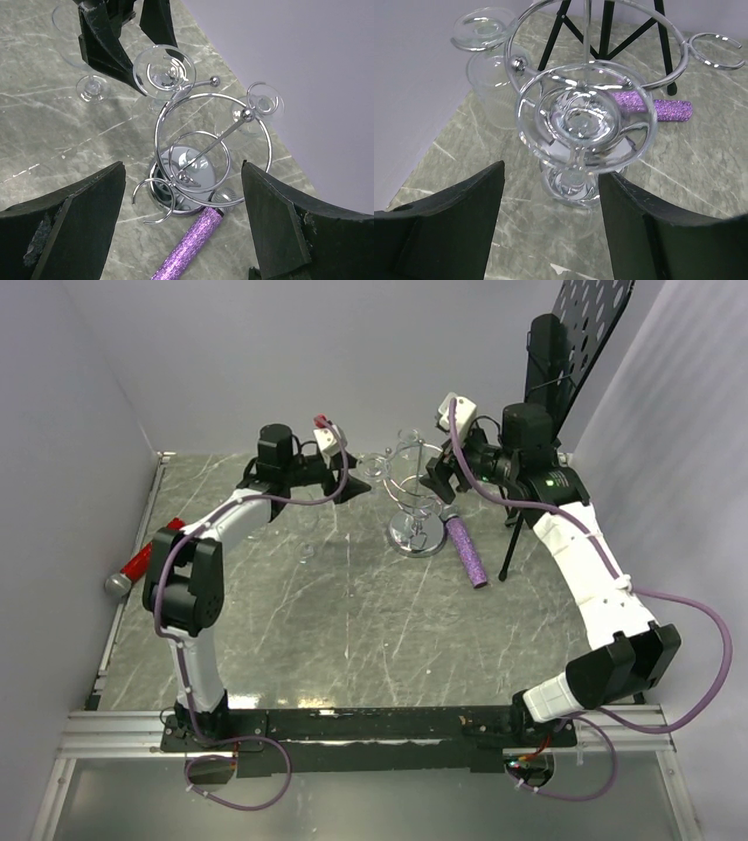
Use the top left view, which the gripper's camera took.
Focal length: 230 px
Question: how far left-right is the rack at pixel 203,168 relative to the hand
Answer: Roughly 2.9 centimetres to the right.

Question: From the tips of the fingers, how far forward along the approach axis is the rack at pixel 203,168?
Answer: 18.2 centimetres from the fingertips.

